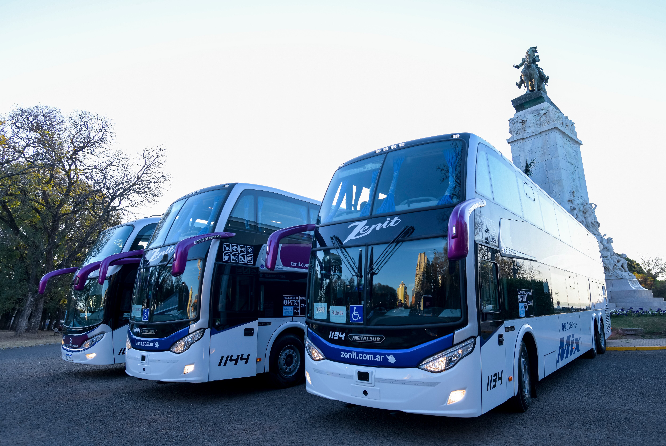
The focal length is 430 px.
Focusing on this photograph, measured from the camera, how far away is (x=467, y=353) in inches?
188

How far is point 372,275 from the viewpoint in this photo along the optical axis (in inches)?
215

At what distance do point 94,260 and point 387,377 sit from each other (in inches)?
360

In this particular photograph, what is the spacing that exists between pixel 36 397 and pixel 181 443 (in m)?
4.55

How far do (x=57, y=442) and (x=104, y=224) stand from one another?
886 inches

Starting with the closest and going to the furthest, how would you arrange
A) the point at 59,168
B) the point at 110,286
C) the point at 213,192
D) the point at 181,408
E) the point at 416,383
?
the point at 416,383 < the point at 181,408 < the point at 213,192 < the point at 110,286 < the point at 59,168

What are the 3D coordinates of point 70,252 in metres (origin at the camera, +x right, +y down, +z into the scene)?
(-15.42, 1.75, 25.52)

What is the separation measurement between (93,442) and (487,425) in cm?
491

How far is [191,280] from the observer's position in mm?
7523

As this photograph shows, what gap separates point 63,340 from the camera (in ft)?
34.7

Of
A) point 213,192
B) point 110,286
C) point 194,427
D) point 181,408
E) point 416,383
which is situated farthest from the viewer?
point 110,286

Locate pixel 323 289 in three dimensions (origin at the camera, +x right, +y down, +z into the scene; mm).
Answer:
(-135, 914, 6012)

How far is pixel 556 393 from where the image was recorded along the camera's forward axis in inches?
295

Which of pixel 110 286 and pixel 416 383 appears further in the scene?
pixel 110 286

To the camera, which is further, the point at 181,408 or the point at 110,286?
the point at 110,286

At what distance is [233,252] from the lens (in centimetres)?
799

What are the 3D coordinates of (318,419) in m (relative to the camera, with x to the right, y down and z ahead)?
(-0.21, 2.76, 6.10)

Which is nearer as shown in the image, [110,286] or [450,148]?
[450,148]

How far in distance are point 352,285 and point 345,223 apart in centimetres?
91

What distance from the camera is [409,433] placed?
17.7 feet

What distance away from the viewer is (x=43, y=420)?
20.6 ft

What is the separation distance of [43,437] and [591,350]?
12.0 m

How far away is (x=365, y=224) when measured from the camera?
5.84m
